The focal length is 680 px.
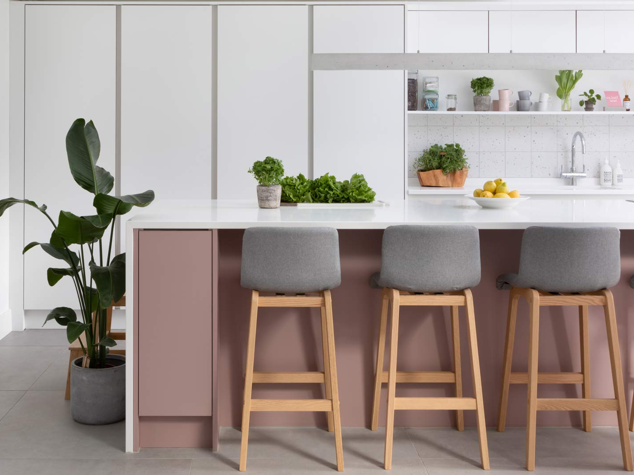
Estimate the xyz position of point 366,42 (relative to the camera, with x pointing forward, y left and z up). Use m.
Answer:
(5.13, -0.37, 1.47)

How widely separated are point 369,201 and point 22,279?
2.93 metres

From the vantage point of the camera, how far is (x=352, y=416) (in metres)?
3.23

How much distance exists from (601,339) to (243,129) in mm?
3018

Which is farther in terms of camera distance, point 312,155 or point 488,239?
point 312,155

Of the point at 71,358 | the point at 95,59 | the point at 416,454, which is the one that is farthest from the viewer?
the point at 95,59

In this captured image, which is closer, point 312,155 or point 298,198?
point 298,198

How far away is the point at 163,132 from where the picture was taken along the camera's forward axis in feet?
16.9

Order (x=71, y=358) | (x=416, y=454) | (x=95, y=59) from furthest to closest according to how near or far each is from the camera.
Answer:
(x=95, y=59) > (x=71, y=358) > (x=416, y=454)

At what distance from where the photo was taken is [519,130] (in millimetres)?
5871

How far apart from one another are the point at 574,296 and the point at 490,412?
2.49 ft

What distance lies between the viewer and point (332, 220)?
2985 mm

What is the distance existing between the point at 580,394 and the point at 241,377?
1617 millimetres

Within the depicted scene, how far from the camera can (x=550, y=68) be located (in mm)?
3712

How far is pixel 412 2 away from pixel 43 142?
3.01 meters

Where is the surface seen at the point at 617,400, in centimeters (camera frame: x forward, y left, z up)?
(282, -125, -68)

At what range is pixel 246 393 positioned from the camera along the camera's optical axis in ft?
9.28

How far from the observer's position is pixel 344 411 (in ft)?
10.6

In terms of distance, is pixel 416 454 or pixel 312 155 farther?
pixel 312 155

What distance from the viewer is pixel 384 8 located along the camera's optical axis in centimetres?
512

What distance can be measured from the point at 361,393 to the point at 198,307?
0.89 metres

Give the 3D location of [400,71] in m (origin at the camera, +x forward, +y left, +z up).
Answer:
(5.12, -0.63, 1.25)

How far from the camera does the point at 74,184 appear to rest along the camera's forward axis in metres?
5.19
